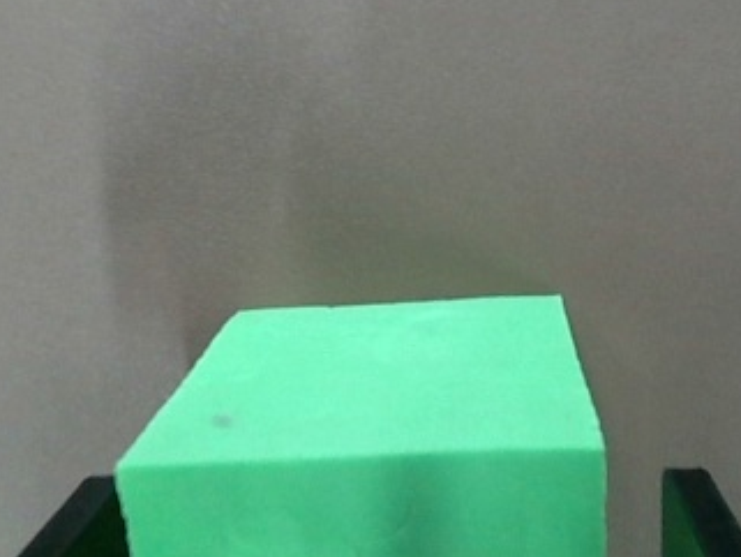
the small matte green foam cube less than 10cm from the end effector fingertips yes
